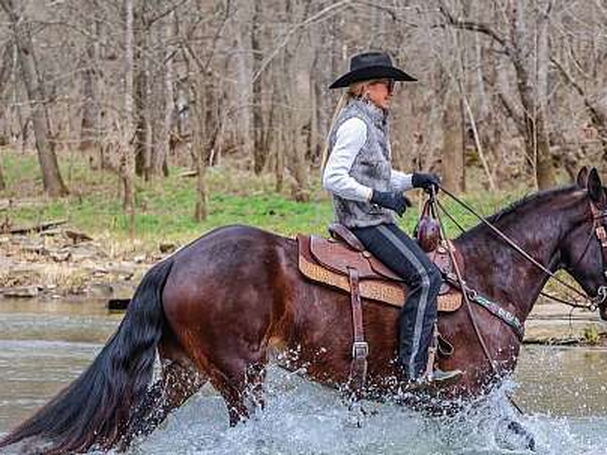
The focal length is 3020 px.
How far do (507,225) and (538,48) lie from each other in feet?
135

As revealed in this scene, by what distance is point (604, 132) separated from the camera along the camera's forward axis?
5975cm

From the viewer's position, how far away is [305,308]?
55.5 ft

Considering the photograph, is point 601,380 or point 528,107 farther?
point 528,107

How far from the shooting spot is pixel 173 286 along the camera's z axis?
16.5m

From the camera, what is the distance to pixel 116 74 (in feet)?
252

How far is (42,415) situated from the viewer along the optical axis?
1701cm

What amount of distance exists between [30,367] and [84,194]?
4193cm

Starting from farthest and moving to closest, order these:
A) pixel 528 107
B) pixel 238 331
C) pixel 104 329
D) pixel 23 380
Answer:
pixel 528 107 → pixel 104 329 → pixel 23 380 → pixel 238 331

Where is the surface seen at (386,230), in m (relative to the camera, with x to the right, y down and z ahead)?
(0.48, 0.02, 17.40)

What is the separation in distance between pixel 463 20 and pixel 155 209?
1084cm

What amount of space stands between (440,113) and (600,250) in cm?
5142

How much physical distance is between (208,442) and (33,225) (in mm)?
38775

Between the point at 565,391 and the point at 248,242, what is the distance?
829 cm

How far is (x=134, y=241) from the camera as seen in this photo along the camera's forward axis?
50962 mm

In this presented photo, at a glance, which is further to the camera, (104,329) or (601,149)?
(601,149)

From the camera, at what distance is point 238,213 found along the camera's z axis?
6088 centimetres

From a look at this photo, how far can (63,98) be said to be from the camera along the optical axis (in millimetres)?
67214

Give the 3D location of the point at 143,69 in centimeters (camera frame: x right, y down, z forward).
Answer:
(-346, -341, 6537)

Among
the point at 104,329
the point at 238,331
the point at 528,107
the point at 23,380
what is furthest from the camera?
the point at 528,107

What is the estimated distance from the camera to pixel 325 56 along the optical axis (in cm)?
7708

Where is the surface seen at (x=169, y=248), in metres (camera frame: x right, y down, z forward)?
(-2.17, 0.34, 48.71)

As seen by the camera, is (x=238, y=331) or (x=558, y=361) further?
(x=558, y=361)
